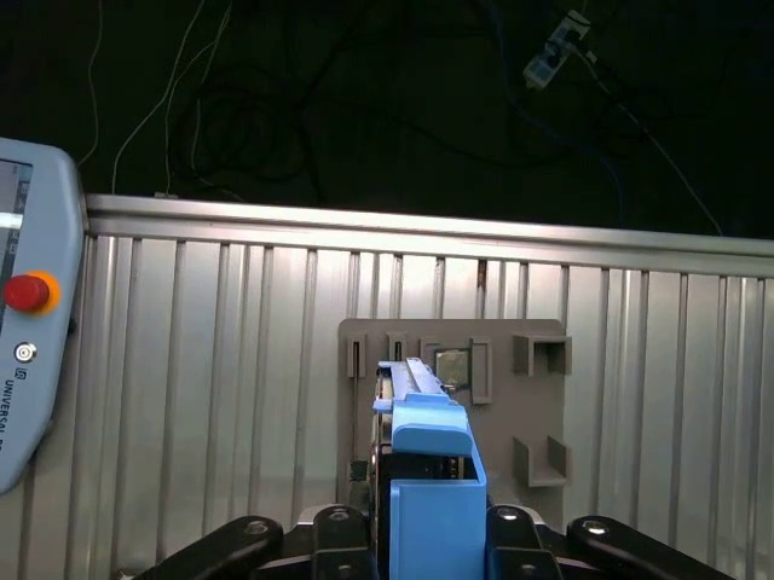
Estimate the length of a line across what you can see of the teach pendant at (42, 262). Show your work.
Real size ~ 24.8 cm
Endpoints: (42, 145), (42, 439)
Size in the image = 439 - 145 = 294 px
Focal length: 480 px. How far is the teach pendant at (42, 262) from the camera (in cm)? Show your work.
Distance from the camera = focal length * real size / size in the image = 480 * 24.8 / 294 = 40.5 cm
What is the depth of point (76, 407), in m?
0.427
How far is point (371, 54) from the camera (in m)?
1.282
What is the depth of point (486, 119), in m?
1.303
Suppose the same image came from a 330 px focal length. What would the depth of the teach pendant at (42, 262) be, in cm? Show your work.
Distance from the camera = focal length * real size / size in the image = 330 * 24.8 / 294 = 27.8 cm
